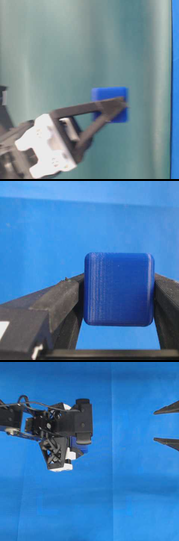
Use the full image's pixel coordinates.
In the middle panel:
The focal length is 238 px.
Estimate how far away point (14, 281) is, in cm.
33.4
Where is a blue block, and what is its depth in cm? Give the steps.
Location: (118, 289)
Opposite edges: (118, 326), (120, 253)
Apparent size = √((120 − 118)² + (326 − 253)²) = 73 px
Actual size ≈ 3.9 cm
Distance from the camera = focal length × actual size ÷ apparent size = 238 × 3.9 ÷ 73 = 12.7 cm
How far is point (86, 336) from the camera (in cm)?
34.0
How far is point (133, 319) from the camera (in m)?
0.13
